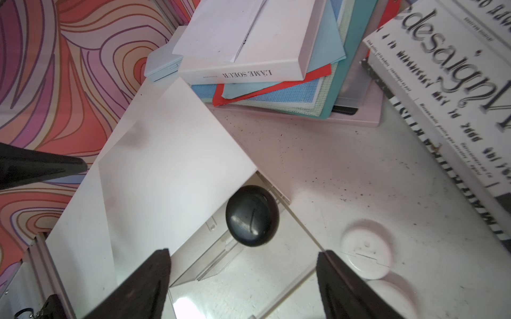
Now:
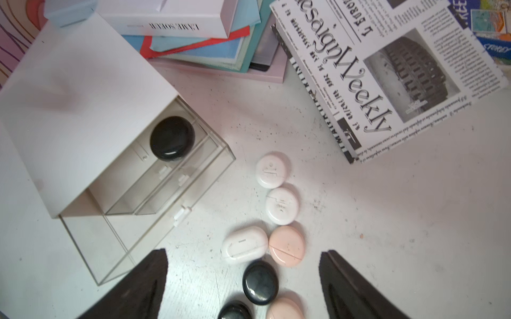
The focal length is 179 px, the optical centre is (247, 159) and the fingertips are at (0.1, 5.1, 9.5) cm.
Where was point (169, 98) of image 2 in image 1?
[248, 173]
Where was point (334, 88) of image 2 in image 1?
[486, 145]
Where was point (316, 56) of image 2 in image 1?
[444, 98]
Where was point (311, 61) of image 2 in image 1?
[436, 105]
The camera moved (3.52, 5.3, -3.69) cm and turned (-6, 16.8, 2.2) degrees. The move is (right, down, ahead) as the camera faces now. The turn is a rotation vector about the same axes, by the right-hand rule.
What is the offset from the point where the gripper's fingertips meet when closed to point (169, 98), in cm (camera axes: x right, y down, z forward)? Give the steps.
Same point in image 1: (248, 173)
Lens distortion: small, but non-square pixels can throw off triangulation
Depth by eye ≈ 17.4 cm
Right of the camera ≈ -7.5 cm
Down from the camera ≈ -5.5 cm
Offset = (right, down, depth) − fingertips = (-7.5, -5.5, 17.4) − (0.1, 5.1, 9.5) = (-7.6, -10.6, 7.9) cm
Would closing now pinch that exact spot? no
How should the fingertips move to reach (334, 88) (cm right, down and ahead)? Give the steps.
Same point in image 1: (486, 145)
Lens distortion: small
Without the rotation = (486, 145) rotated by (6, -16.8, -2.2) degrees = (380, 126)
Disparity in x = 380 − 334 = 46 px
Pixels from centre = 380 − 247 = 133 px
Depth = (focal length × move right − pixels from centre × move ahead) / disparity = (179 × 3.52 − 133 × (-3.69)) / 46 = (630.08 − (-490.77)) / 46 = 1120.85 / 46 = 24.4 cm
Right of the camera ≈ 11.9 cm
Down from the camera ≈ -8.9 cm
Offset = (right, down, depth) − fingertips = (11.9, -8.9, 24.4) − (0.1, 5.1, 9.5) = (11.8, -14.0, 14.9) cm
Would closing now pinch that exact spot? no
